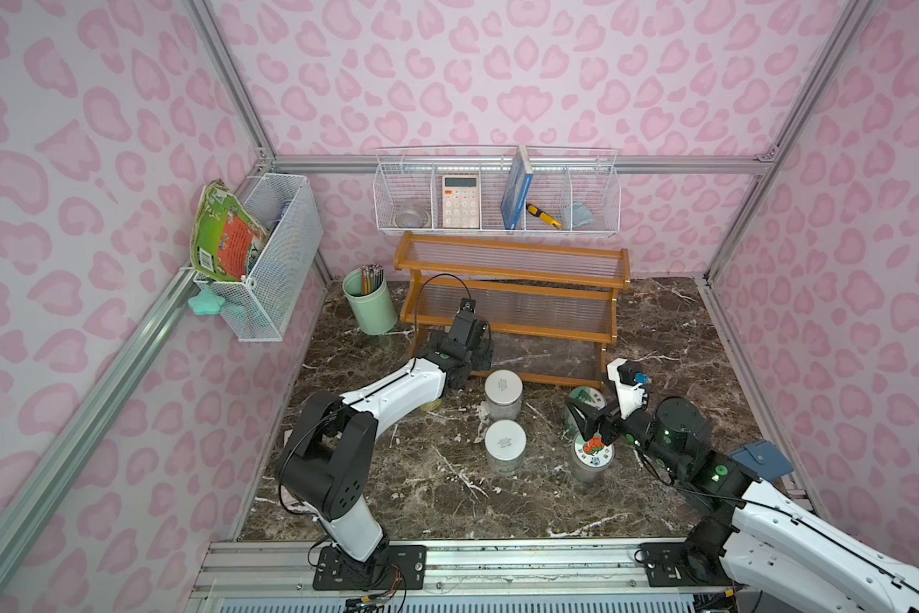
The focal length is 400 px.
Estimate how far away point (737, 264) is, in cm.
116.5
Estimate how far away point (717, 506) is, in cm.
55.4
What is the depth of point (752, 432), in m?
0.916
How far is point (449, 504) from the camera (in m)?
0.824
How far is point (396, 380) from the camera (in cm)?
57.5
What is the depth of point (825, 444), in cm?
86.0
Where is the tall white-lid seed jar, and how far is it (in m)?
(504, 388), 0.881 m
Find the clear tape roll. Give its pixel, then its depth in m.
(408, 218), 0.980 m
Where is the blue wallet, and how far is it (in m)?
(760, 457), 0.857 m
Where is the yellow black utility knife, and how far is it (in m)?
(532, 208), 1.000 m
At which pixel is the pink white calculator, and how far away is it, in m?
(461, 195), 0.956 m
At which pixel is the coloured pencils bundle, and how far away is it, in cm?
(372, 274), 100.9 cm
